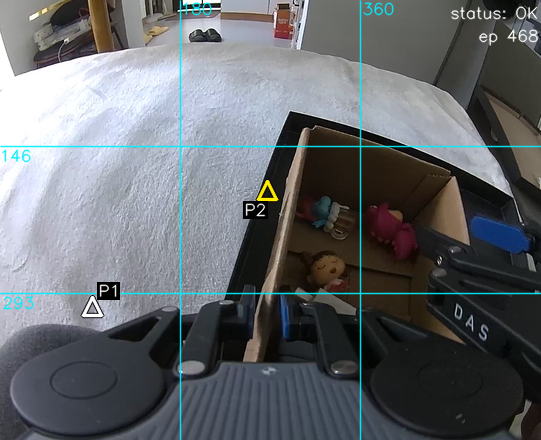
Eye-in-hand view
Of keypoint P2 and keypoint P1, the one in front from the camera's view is keypoint P1.
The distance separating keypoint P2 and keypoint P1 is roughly twenty-one centimetres.
